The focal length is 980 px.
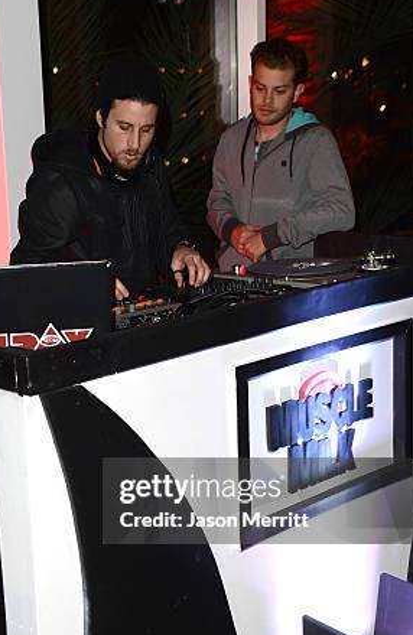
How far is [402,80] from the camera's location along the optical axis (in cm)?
569

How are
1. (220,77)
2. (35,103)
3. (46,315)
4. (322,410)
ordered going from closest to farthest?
1. (46,315)
2. (322,410)
3. (35,103)
4. (220,77)

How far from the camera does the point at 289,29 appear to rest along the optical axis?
4966 mm

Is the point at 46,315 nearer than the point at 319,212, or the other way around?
the point at 46,315

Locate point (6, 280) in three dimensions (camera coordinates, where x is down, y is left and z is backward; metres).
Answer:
(-0.06, 0.34, -1.65)

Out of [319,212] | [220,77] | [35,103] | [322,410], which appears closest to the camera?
[322,410]

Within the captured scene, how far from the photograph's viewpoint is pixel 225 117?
462 cm

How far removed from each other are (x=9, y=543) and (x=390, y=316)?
101cm

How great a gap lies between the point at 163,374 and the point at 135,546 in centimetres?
31

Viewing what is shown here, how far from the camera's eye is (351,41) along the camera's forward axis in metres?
5.42

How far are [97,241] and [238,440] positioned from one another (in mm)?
717

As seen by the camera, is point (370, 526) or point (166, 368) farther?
point (370, 526)

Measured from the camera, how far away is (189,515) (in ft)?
5.99

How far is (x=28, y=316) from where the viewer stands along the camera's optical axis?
5.49 feet

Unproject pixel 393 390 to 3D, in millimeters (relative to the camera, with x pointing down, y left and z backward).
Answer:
(166, -426, -2236)

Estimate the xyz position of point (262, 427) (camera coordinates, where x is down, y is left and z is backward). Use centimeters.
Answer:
(22, -11, -195)

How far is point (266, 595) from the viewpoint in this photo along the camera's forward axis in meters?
2.00

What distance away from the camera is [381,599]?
2264 millimetres

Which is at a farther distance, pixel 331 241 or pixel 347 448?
pixel 331 241

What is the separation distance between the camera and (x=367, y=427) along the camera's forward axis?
218cm

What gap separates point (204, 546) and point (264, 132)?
1.59 meters

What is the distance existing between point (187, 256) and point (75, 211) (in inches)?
12.2

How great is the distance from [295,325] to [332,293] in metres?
0.12
